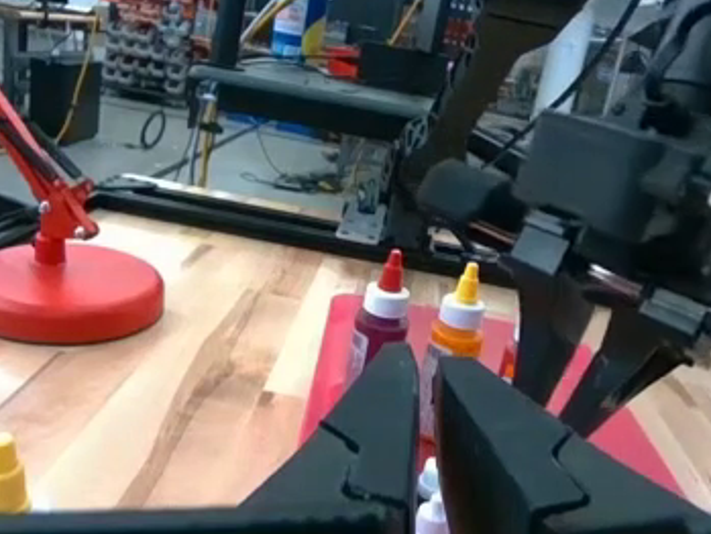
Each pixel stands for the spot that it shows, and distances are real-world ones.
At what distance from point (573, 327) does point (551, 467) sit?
0.202 m

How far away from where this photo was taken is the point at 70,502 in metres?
0.354

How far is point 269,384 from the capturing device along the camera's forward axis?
506 mm

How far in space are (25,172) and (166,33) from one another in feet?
13.448

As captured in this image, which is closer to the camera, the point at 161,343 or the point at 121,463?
the point at 121,463

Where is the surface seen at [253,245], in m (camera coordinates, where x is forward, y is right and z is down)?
(0.799, -0.122, -0.026)

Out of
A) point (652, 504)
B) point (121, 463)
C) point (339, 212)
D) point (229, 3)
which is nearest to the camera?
point (652, 504)

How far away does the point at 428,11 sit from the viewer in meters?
1.249

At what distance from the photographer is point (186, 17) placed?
419.3 cm

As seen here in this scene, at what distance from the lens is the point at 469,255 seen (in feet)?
2.764

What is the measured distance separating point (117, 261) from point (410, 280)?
343mm

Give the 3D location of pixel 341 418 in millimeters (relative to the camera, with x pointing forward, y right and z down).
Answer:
(77, -2, 18)

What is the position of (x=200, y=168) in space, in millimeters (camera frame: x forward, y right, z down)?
(1401, -326, -209)

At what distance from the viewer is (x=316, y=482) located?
0.203ft

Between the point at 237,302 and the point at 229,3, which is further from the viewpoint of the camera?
the point at 229,3

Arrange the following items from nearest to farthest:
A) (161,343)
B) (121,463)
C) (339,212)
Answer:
(121,463), (161,343), (339,212)

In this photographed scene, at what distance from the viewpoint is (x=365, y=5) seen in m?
1.640

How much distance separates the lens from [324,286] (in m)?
0.716

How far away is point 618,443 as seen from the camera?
0.490m

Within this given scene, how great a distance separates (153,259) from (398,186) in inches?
11.58

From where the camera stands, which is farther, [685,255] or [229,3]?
[229,3]

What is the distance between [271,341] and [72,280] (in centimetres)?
17.0

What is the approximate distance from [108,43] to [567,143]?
4.705 meters
